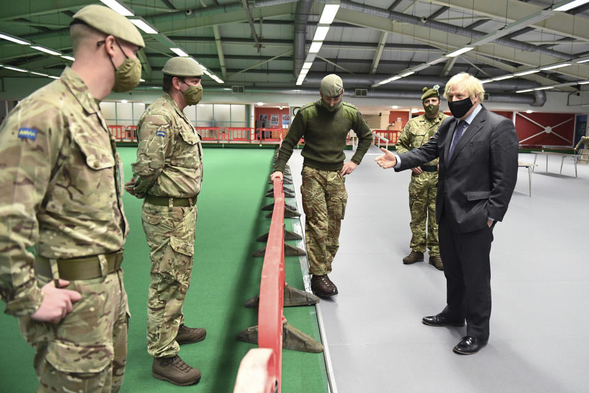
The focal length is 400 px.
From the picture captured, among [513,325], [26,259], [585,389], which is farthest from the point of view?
[513,325]

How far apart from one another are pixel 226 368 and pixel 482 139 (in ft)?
7.43

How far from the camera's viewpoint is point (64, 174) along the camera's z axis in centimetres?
125

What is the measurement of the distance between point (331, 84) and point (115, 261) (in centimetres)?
237

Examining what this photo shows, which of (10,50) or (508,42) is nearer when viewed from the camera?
(508,42)

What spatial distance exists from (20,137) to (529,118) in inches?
1332

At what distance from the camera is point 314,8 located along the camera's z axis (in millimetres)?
16484

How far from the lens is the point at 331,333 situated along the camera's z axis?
3021 mm

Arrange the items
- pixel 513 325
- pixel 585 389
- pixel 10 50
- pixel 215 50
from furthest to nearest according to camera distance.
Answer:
pixel 215 50 → pixel 10 50 → pixel 513 325 → pixel 585 389

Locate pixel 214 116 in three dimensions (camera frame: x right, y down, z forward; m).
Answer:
(-5.85, -5.85, 29.36)

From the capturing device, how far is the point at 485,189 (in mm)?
2762

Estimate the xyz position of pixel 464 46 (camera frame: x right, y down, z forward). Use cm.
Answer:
(540, -478, 1280)

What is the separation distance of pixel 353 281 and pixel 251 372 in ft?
9.80

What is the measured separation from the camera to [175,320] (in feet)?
8.16

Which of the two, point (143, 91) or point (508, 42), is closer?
point (508, 42)

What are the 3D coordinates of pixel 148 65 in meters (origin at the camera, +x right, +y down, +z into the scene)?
(-8.62, -7.72, 23.69)

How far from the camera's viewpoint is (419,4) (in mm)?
15125

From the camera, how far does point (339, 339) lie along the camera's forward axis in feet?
9.65

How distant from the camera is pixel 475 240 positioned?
2775 mm

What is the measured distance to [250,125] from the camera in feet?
90.6

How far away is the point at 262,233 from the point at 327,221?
87.0 inches

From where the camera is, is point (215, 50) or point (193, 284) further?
point (215, 50)

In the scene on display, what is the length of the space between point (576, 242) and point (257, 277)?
14.2 ft
